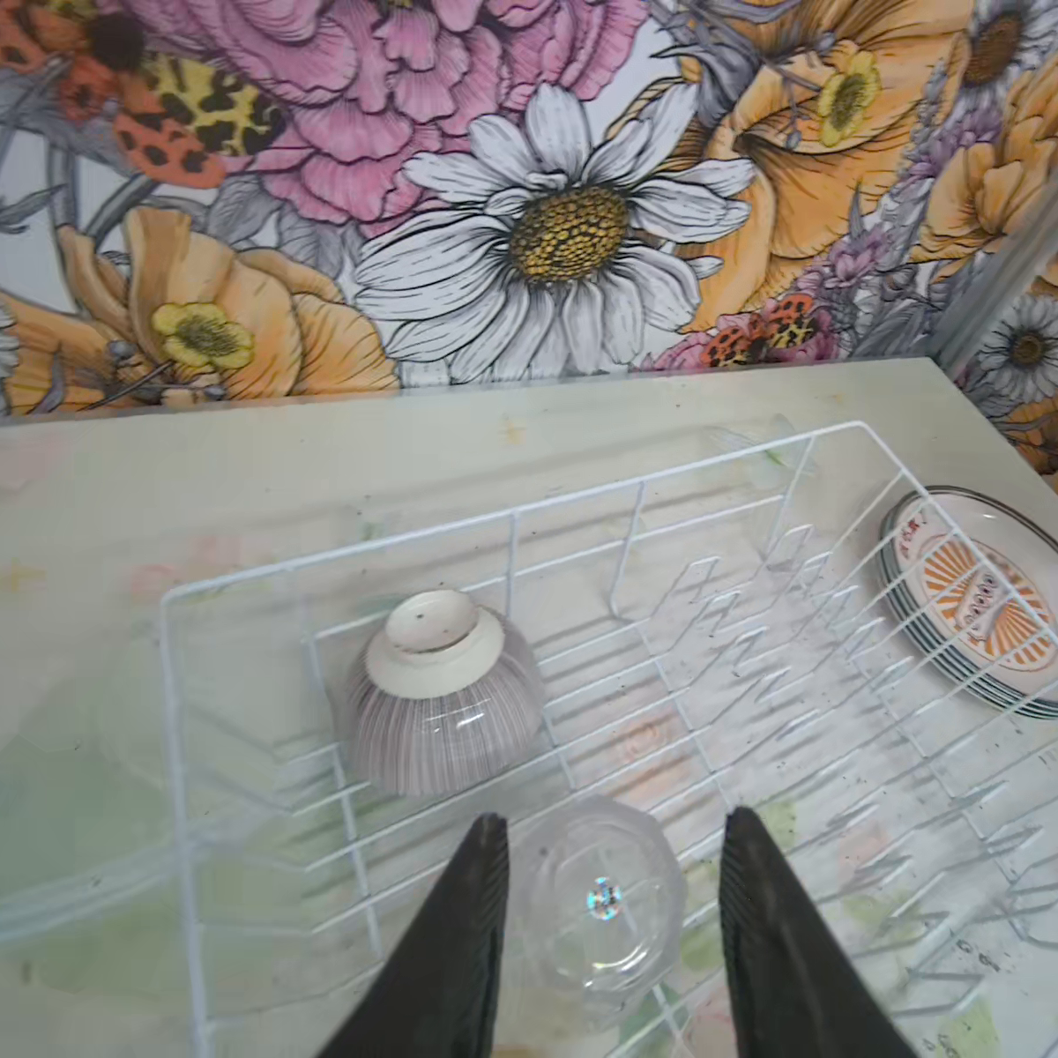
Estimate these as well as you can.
For the bowl located at x=442, y=711, the width is 0.10 m.
In the real scene, the bowl located at x=442, y=711 and the rack located at x=1041, y=894 are separated by 0.40 m, point to point.
Between the bowl located at x=442, y=711 and the rack, the nearer to the camera turns out to be the bowl.
